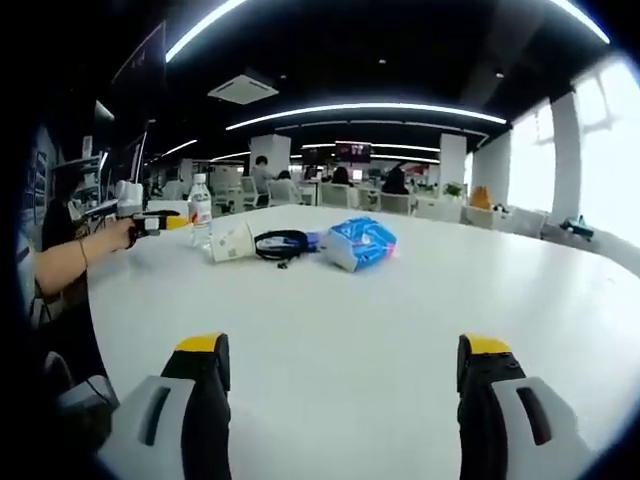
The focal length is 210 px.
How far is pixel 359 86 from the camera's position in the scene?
3384 millimetres

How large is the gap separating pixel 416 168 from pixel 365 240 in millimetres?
5400

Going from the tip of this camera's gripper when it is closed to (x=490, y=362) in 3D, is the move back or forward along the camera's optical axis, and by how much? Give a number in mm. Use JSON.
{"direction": "back", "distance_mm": 63}

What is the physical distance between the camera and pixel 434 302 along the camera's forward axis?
0.279m

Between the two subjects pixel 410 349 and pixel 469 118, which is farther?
pixel 469 118

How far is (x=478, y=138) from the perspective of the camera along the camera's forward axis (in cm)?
418.6

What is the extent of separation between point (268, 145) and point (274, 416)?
19.095 ft

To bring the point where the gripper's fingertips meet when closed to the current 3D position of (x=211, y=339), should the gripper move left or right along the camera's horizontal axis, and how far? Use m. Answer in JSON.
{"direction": "left", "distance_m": 0.076}

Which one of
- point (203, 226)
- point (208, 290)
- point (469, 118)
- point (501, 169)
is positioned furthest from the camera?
point (469, 118)

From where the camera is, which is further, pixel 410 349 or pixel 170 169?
pixel 170 169

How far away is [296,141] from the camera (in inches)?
211.36

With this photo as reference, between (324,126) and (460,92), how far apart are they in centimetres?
361.7

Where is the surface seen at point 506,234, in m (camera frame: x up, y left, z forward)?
(0.040, -0.831, 0.805)

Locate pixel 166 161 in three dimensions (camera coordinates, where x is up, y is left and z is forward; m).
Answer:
(2.259, 4.801, 4.094)

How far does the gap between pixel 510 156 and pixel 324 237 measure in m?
4.571

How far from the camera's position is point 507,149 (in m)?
2.980

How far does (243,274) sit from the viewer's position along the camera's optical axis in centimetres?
34.4

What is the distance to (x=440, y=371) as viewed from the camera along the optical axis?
157 mm

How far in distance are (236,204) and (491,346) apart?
470.7cm

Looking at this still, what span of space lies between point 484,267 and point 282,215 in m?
0.815

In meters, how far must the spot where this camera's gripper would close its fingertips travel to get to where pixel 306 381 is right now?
0.079

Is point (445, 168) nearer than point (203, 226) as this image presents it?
No

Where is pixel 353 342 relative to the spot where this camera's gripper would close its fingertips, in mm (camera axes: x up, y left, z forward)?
(-50, -4, 78)

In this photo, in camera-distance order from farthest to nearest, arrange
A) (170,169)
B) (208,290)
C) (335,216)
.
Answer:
1. (170,169)
2. (335,216)
3. (208,290)

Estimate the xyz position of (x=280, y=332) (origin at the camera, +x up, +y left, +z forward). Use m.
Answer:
(-0.100, 0.064, 0.213)

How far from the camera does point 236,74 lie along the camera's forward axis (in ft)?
7.741

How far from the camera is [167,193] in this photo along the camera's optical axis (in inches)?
82.02
